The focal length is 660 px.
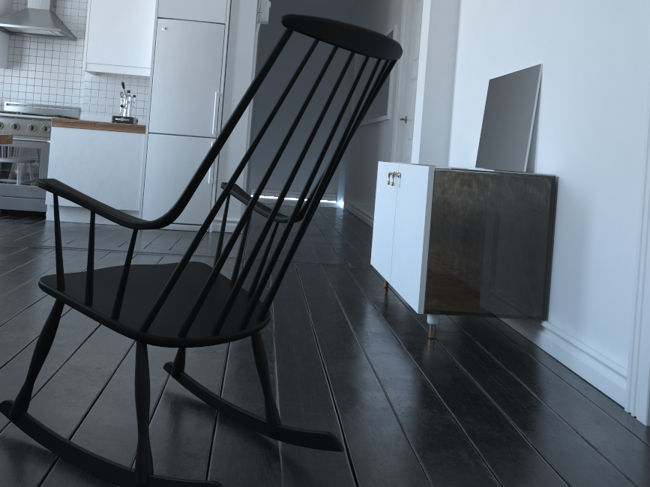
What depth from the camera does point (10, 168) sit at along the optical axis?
570 centimetres

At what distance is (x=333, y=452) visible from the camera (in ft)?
5.76

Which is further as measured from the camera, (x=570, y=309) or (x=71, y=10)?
(x=71, y=10)

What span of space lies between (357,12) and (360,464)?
28.5 ft

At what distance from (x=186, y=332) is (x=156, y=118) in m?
4.41

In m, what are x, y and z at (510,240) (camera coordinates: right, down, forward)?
(2.30, -0.05, 8.25)

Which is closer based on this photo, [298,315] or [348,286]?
[298,315]

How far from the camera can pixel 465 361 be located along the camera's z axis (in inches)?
103

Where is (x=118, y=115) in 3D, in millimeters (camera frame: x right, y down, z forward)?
(-1972, -1215, 6203)

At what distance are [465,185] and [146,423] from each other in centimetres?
653

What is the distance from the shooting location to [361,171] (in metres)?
8.20

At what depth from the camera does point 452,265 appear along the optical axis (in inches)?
296

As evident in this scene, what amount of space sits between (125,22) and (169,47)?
0.61 m

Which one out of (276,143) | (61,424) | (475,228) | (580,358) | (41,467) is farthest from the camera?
(276,143)

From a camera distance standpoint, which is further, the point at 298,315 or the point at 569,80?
the point at 298,315

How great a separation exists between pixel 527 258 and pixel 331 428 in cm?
701

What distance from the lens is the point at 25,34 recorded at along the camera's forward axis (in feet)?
20.1

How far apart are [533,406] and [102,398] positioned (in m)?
1.32

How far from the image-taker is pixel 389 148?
255 inches

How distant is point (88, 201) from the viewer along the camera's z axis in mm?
1469

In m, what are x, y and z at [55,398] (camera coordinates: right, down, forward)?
(-0.76, 0.43, 1.95)

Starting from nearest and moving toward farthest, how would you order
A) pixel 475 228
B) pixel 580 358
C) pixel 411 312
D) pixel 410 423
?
1. pixel 410 423
2. pixel 580 358
3. pixel 411 312
4. pixel 475 228

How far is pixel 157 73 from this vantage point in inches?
217
